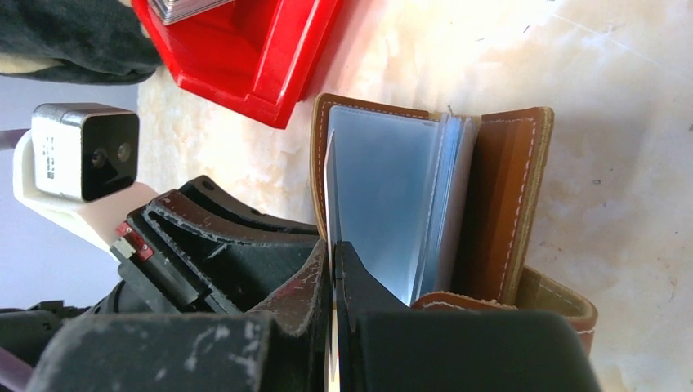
Measured from the camera, the point at column 446, row 70 is 166mm away.
Weighing the point at column 623, row 220 against the point at column 36, row 44 for camera distance, the nearer is the point at column 623, row 220.
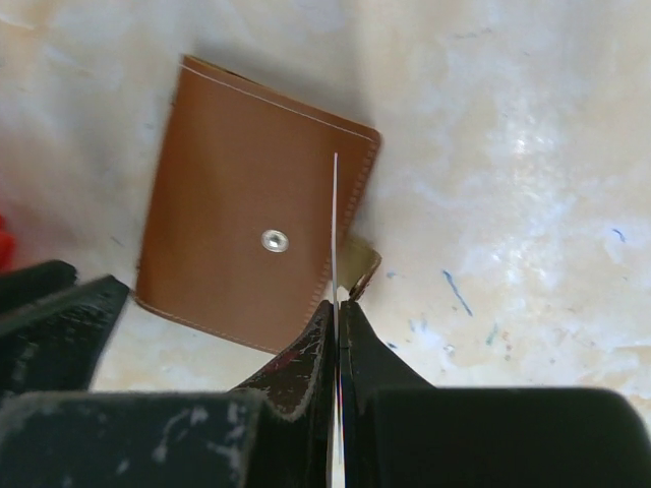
Measured from the camera, the point at column 129, row 234 is 201mm away.
Weighing the point at column 359, row 373 against the point at column 196, row 374 for camera distance, the nearer is the point at column 359, row 373.
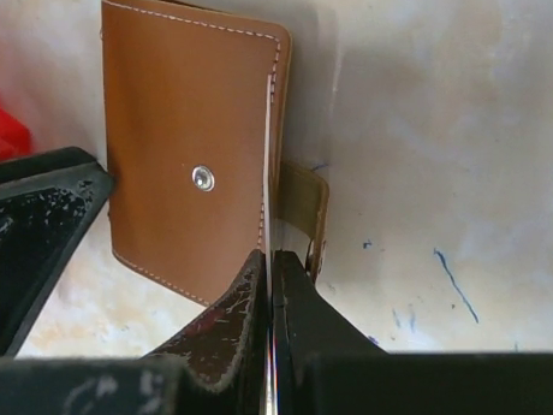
Measured from the camera, the point at column 271, row 113 is 148mm away.
Weighing the point at column 176, row 55 against the point at column 319, row 328 for camera distance, the nearer is the point at column 319, row 328.
